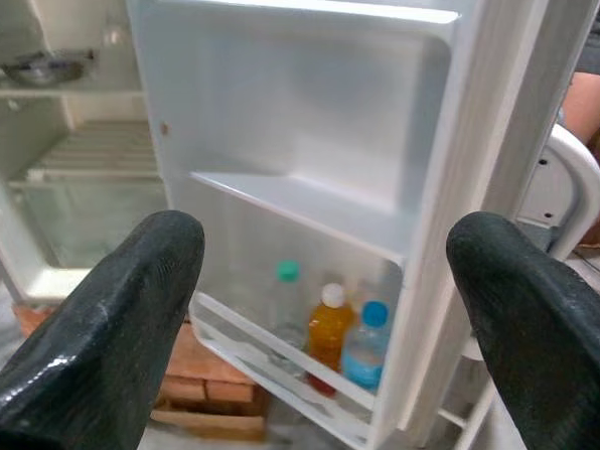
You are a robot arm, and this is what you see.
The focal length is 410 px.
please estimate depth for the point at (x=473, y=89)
~10.7 inches

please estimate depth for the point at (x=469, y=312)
~3.7 inches

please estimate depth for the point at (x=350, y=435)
~21.8 inches

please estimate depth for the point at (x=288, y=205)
~17.8 inches

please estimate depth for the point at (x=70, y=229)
~33.5 inches

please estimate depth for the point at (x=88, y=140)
~34.9 inches

